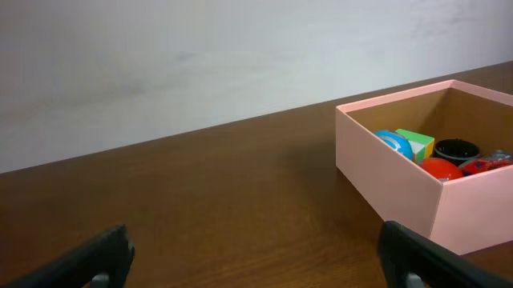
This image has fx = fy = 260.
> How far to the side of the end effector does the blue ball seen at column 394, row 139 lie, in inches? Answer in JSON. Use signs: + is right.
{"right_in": 6.4}
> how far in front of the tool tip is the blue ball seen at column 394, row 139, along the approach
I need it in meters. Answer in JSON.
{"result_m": 0.208}
